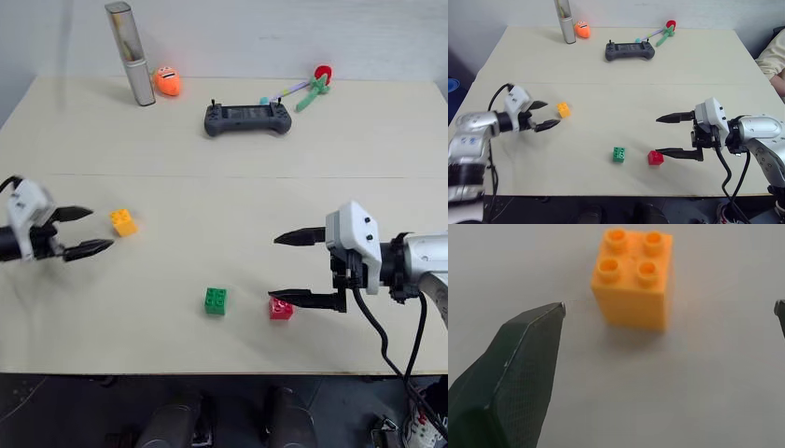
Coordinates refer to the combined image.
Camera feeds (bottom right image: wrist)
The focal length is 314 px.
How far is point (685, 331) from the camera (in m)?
0.141
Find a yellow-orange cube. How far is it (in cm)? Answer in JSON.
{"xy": [632, 278], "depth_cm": 12.1}
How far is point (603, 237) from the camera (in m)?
0.127
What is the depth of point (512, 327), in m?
0.071
